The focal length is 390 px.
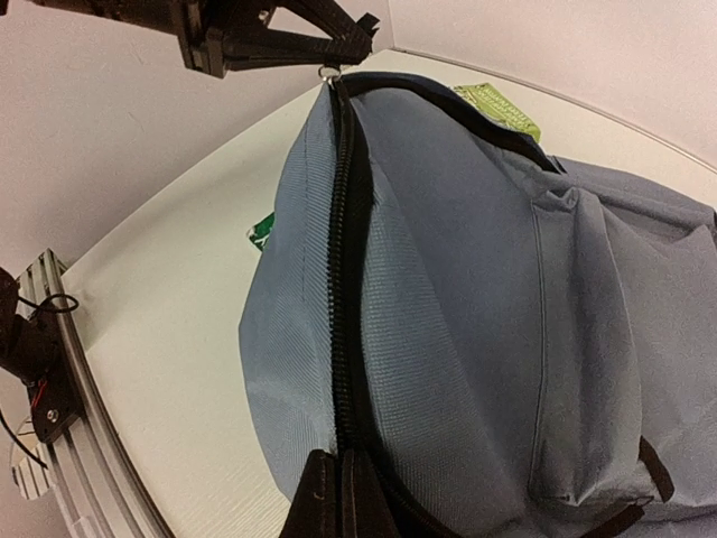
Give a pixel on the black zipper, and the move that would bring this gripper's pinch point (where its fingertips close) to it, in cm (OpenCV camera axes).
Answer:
(338, 224), offset (-0.6, -6.4, 1.6)

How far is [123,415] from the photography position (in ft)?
1.023

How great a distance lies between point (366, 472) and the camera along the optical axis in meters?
0.077

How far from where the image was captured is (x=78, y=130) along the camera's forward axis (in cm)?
40.9

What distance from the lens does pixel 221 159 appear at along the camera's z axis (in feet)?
1.758

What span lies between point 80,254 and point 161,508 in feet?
1.367

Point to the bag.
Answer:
(482, 280)

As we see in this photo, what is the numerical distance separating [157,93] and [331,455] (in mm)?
553

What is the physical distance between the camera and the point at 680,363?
0.219 metres

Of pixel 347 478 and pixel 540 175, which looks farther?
pixel 540 175

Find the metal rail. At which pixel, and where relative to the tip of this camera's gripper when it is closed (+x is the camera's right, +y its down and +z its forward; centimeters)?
(99, 441), offset (-24.0, 11.1, 19.4)

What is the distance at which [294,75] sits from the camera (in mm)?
608

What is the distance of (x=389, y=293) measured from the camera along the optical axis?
0.341 ft

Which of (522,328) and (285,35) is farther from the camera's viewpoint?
(522,328)

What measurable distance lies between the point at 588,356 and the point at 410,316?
0.206 meters

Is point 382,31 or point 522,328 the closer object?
point 522,328

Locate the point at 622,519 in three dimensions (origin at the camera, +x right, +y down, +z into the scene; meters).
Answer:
(0.174, 0.160, 0.168)

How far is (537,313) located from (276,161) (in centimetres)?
38.1

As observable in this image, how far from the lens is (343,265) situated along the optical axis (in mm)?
105

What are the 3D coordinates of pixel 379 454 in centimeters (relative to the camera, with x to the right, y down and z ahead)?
(0.7, 4.6, 8.9)
